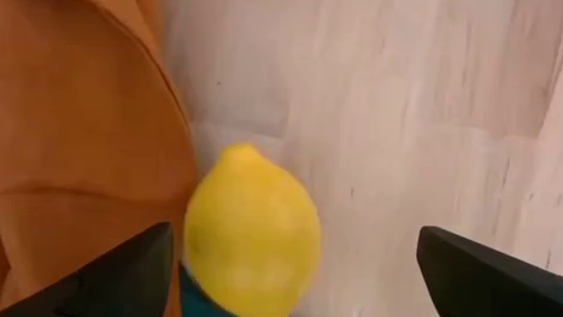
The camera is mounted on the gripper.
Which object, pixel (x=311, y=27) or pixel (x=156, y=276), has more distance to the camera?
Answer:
Pixel (x=311, y=27).
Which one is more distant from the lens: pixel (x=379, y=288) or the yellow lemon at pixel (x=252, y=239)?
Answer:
Pixel (x=379, y=288).
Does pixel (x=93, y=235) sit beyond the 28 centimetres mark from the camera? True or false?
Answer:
False.
